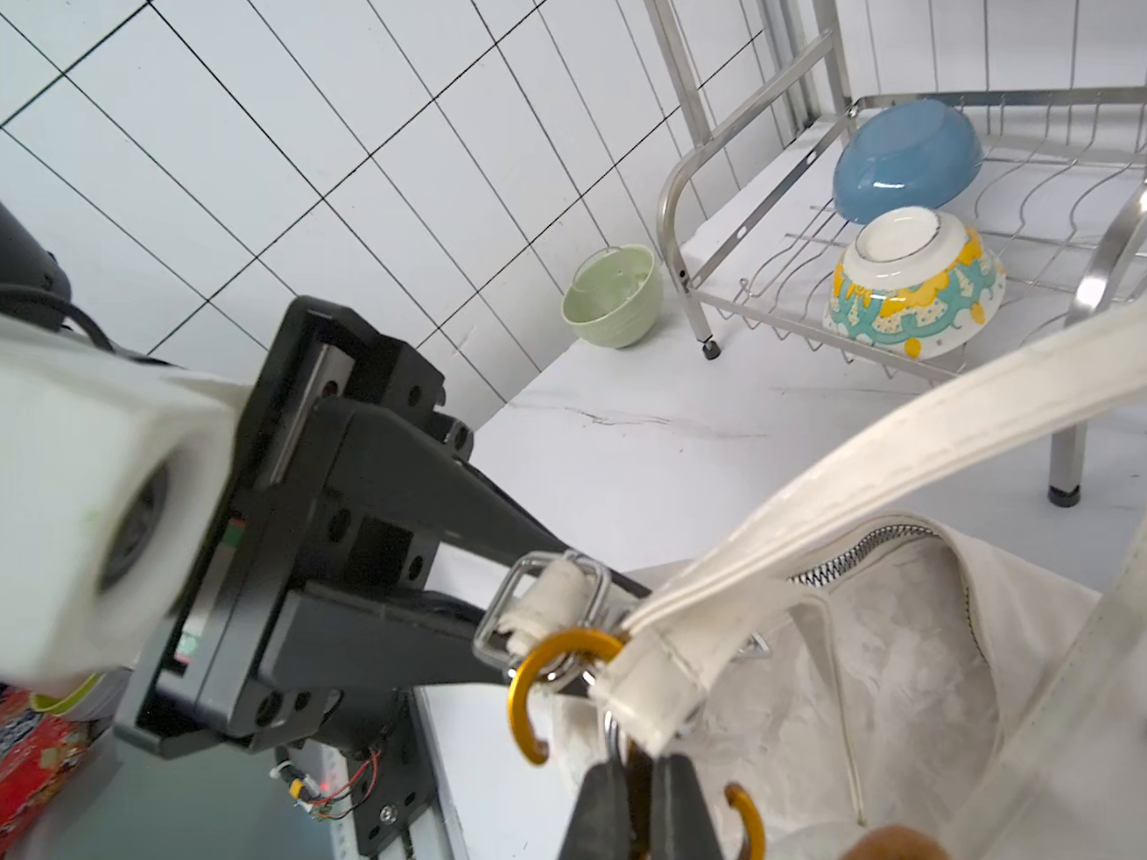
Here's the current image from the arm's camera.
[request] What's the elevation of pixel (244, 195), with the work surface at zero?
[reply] 0.298 meters.
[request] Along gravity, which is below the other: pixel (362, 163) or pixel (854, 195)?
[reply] Pixel (854, 195).
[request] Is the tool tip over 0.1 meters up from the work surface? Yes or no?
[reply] Yes.
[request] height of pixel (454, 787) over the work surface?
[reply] 0.000 meters.
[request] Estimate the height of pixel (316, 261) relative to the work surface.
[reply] 0.222 meters.
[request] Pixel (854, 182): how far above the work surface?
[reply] 0.085 meters.
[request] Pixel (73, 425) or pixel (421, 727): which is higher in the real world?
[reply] Pixel (73, 425).
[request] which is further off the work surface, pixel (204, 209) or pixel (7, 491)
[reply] Pixel (7, 491).
